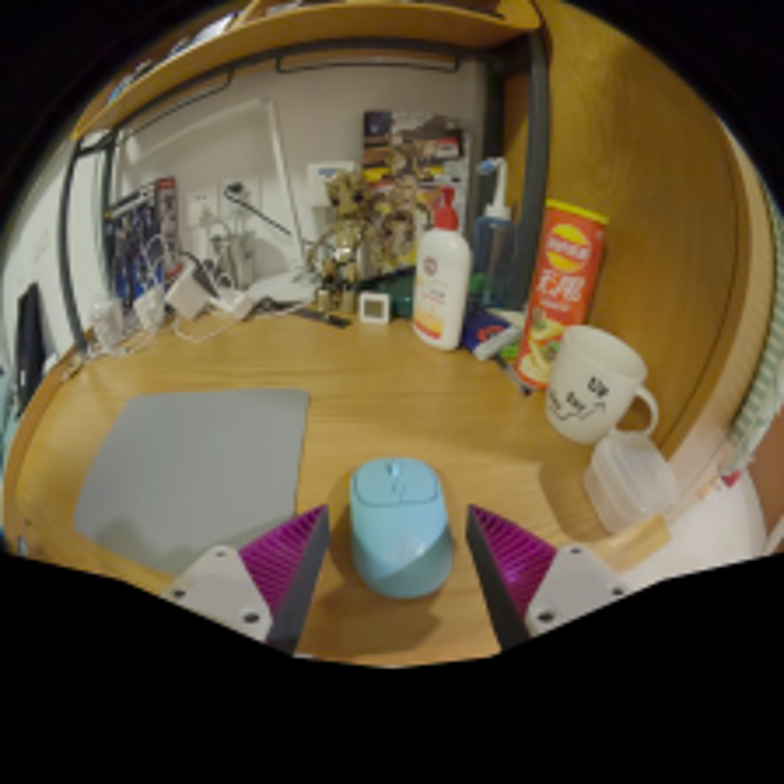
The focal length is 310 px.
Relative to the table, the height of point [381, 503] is 3.0 centimeters.
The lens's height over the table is 20.1 centimeters.
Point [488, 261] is 9.2 centimeters above the table.
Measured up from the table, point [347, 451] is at 0.0 centimeters.
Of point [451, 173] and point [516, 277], point [516, 277] is lower.
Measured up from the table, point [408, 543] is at 3.4 centimeters.
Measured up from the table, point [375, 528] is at 3.2 centimeters.
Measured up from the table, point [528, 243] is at 13.7 centimeters.
